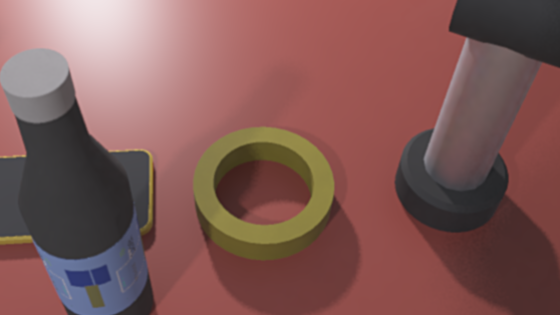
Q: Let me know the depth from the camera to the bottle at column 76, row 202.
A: ~338 mm
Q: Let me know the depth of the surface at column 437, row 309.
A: ~487 mm
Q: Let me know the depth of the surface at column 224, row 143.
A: ~534 mm
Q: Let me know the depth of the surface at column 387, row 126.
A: ~584 mm
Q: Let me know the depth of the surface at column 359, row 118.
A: ~587 mm
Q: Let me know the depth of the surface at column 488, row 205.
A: ~501 mm
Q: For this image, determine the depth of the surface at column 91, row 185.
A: ~339 mm
